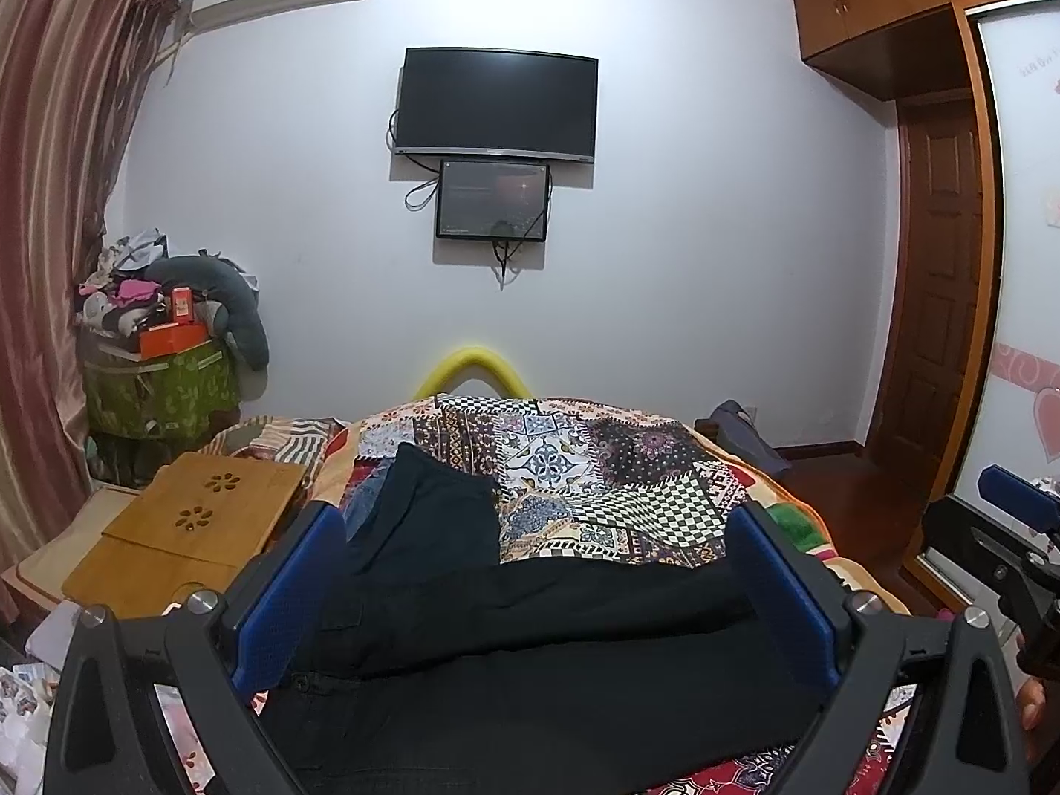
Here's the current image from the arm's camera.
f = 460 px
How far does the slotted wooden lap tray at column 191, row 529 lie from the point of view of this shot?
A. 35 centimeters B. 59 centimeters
B
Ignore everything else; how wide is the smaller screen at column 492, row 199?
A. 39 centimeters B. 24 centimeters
A
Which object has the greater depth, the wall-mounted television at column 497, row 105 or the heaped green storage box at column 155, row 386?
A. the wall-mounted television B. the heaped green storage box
A
